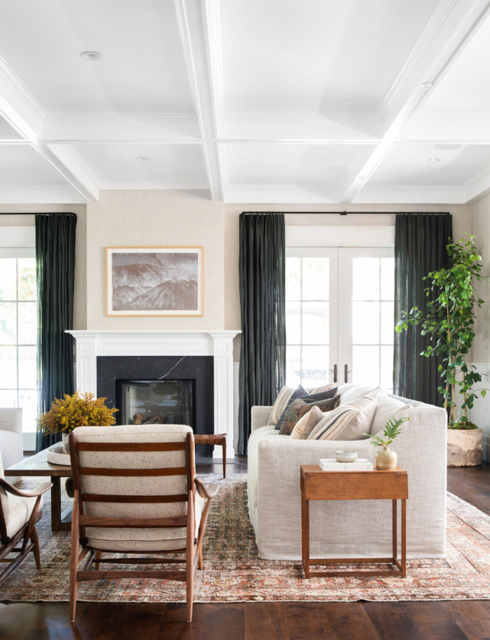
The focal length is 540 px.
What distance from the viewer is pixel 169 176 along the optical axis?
18.0 feet

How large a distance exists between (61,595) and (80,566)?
0.79 ft

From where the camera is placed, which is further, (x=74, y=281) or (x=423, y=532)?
(x=74, y=281)

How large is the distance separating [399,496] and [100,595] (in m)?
1.49

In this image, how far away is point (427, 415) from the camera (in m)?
2.88

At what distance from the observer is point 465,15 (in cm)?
255

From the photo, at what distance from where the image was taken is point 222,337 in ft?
18.5

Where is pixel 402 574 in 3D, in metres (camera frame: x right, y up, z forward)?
(0.77, -1.25, 2.63)

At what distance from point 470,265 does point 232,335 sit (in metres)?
2.62

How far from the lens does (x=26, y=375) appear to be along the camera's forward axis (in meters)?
5.99

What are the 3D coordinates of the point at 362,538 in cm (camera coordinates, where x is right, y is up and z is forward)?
(62, -115, 282)

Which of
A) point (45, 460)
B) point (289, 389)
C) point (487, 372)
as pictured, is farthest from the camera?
point (487, 372)

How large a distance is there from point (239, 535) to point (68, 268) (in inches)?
147

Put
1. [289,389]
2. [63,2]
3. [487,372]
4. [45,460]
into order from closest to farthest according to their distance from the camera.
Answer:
1. [63,2]
2. [45,460]
3. [289,389]
4. [487,372]

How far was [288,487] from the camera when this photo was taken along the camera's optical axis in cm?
284

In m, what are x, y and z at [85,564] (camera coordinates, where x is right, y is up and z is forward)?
(-0.83, -1.26, 2.77)

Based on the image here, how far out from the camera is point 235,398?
19.1ft

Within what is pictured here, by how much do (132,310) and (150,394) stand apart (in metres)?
0.93

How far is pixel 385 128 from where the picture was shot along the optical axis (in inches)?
154

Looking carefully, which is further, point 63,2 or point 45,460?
point 45,460

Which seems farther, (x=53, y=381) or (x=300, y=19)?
(x=53, y=381)

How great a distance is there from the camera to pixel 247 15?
283 centimetres

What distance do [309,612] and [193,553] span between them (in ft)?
1.83
